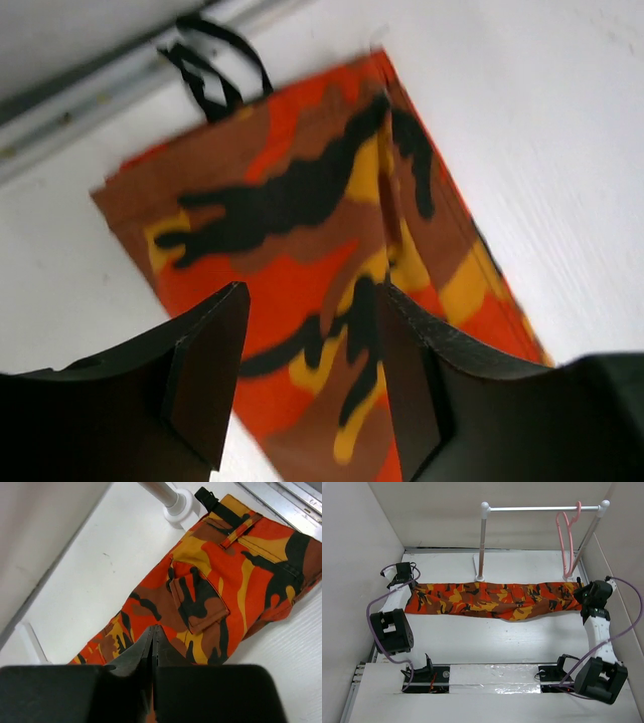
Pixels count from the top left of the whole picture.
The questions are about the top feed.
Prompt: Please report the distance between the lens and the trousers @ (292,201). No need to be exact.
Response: 24 cm

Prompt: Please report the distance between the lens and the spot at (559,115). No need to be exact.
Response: 27 cm

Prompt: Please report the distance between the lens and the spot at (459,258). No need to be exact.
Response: 26 cm

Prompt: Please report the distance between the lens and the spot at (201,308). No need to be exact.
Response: 11 cm

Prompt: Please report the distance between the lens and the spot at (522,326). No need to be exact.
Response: 28 cm

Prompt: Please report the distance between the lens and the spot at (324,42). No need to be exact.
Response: 24 cm

